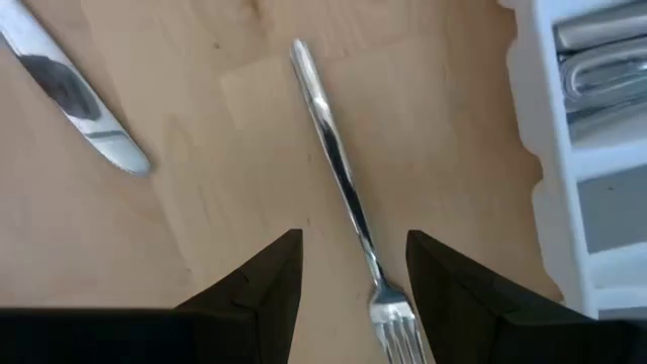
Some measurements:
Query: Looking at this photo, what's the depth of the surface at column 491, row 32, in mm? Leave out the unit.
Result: 137
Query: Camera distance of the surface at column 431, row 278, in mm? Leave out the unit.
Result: 86
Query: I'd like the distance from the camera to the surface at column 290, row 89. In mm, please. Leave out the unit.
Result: 147
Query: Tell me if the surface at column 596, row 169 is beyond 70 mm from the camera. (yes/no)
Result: yes
